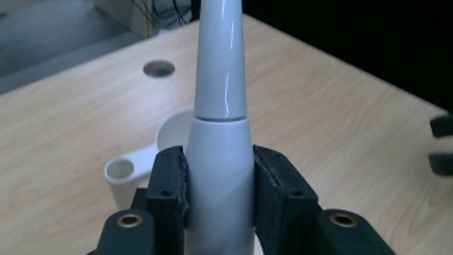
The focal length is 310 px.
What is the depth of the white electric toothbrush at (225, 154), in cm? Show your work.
Physical span ~ 2.0 cm
Endpoints: (186, 154), (252, 154)
Span in the image = 252 - 186 = 66 px
Depth = focal length * physical span / span in the image = 310 * 2.0 / 66 = 9.4 cm
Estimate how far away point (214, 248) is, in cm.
9.5
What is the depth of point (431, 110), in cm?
42.2
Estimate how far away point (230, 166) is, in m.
0.091
